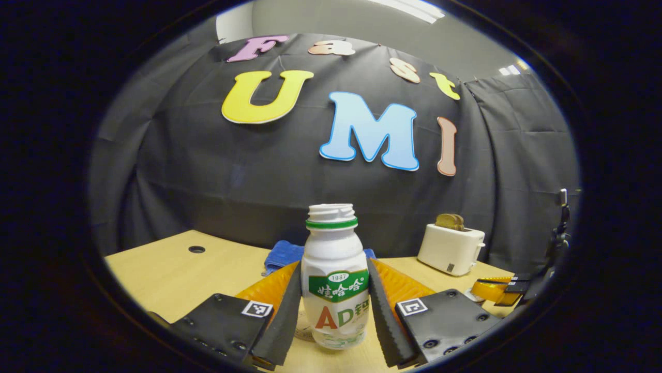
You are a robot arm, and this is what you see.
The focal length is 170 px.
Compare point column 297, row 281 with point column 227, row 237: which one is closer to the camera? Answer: Point column 297, row 281.
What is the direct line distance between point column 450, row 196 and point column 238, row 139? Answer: 34.7 in.
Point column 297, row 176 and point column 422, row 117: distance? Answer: 23.8 in.
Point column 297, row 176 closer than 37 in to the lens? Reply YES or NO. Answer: YES.
